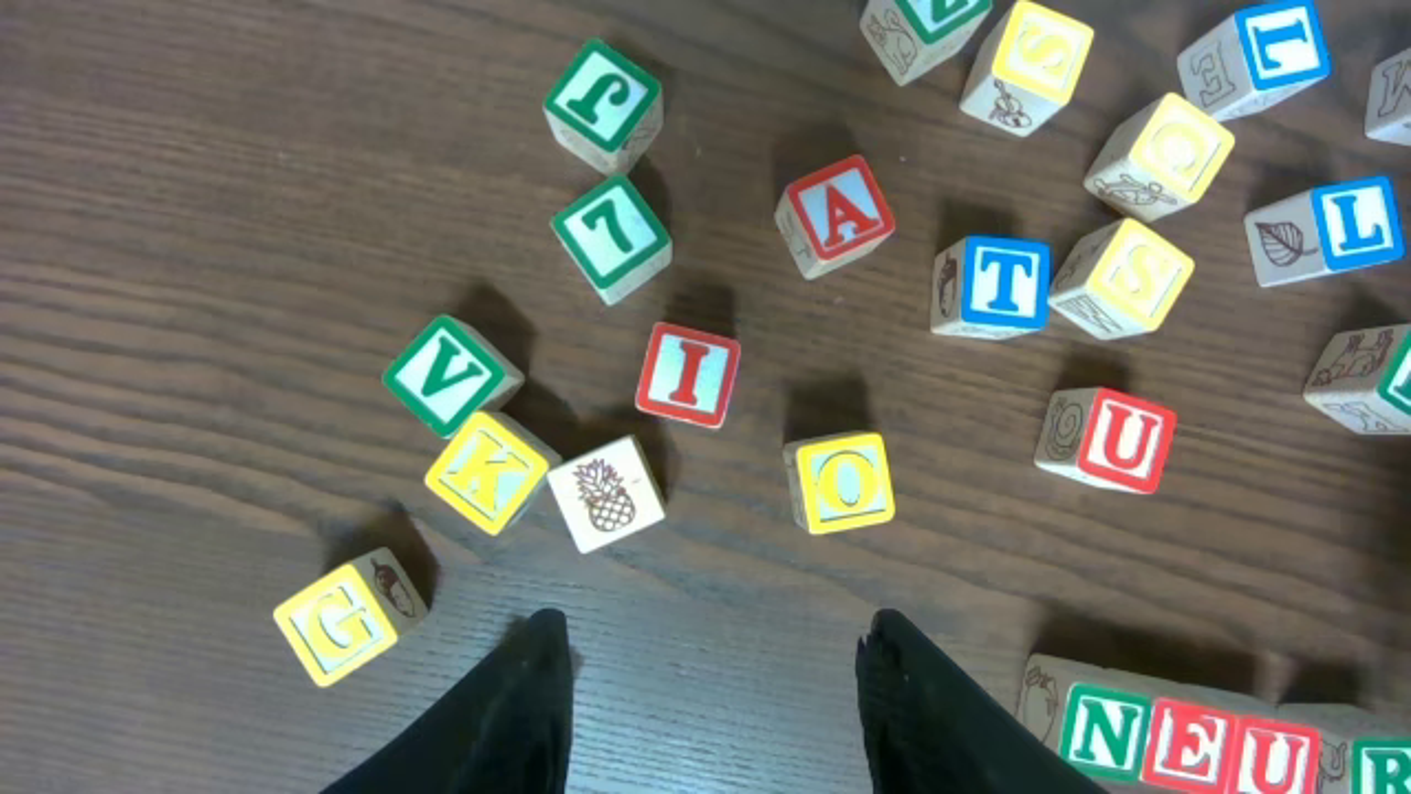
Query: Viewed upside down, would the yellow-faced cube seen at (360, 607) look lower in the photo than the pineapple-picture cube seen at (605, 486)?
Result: no
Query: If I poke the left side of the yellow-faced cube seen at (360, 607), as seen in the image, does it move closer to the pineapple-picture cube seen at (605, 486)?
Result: yes
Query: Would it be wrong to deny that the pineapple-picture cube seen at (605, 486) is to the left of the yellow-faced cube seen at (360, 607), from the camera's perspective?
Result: no
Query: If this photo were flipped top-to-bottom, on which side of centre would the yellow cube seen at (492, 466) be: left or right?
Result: left
